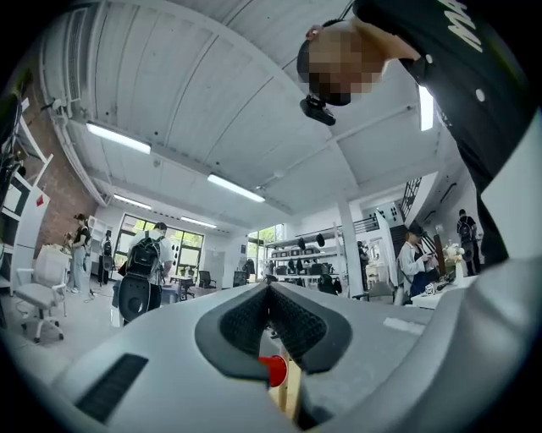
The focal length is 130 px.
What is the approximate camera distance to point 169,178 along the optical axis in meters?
2.417

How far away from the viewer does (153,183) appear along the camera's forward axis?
2492 millimetres

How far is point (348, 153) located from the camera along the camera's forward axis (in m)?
1.893

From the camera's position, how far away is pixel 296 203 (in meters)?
3.540

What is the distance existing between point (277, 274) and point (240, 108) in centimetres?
348.4

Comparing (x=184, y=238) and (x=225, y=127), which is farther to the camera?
(x=184, y=238)

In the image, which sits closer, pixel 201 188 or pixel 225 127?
pixel 225 127

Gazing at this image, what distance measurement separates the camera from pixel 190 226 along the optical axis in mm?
4937

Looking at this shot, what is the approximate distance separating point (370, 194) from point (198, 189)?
408.7 centimetres

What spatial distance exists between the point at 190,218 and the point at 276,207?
2.827 m

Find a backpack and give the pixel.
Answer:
(140, 271)

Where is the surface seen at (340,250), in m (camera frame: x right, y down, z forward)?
(1.283, 0.605, 2.178)

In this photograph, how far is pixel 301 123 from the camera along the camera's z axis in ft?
4.841

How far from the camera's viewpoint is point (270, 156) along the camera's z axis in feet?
6.678

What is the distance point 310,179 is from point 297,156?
28.45 inches

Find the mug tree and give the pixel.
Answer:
(290,393)

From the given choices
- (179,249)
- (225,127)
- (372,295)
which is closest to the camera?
(225,127)

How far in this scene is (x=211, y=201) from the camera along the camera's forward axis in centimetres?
342.6

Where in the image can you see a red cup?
(273, 370)

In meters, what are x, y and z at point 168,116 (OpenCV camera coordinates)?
(-1.436, -1.431, 1.209)
